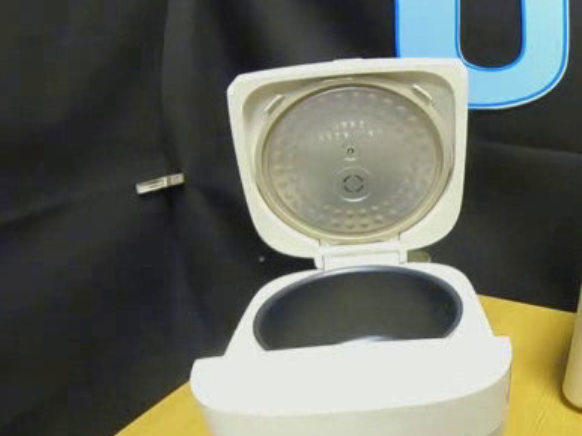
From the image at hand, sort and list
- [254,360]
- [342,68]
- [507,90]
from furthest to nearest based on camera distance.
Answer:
[507,90] → [342,68] → [254,360]

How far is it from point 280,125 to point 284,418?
334 mm

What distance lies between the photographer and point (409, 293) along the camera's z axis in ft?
1.578

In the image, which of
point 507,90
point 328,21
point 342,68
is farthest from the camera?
point 328,21

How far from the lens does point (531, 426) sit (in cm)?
40.8

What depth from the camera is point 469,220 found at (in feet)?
2.408

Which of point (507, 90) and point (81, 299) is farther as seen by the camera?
point (81, 299)

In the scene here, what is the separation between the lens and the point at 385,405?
0.255 metres

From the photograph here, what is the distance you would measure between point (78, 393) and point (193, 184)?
537 mm

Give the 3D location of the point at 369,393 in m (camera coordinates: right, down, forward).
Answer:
(0.043, 0.117, 0.264)

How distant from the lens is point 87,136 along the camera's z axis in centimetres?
90.4

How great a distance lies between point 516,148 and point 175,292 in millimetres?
770

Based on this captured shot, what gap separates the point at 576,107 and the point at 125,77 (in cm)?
84.0

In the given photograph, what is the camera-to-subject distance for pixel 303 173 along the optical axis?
520 mm

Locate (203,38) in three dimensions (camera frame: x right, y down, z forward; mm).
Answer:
(-215, -440, 967)

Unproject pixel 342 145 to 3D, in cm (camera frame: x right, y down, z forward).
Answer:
(4.9, -8.6, 49.7)

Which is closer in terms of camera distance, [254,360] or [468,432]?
[468,432]

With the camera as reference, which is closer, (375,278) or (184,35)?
(375,278)

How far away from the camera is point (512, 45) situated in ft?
2.111

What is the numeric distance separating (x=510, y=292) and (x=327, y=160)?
431mm

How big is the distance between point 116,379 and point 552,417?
0.866m

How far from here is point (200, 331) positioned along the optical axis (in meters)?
1.097

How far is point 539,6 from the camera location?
1.980 feet
